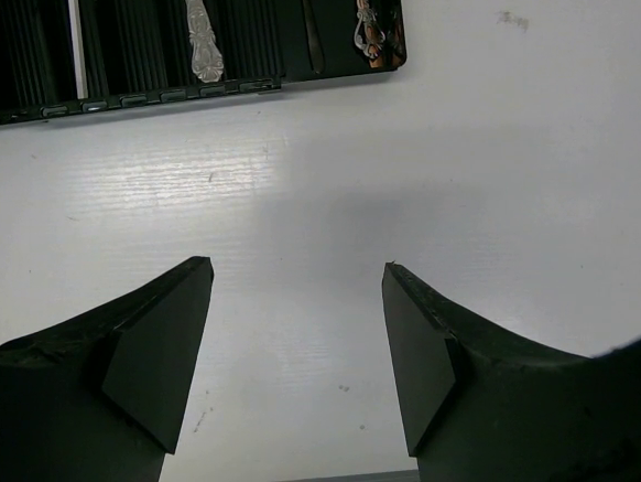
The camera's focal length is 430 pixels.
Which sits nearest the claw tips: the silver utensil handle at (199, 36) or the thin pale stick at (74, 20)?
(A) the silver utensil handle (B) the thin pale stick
(A) the silver utensil handle
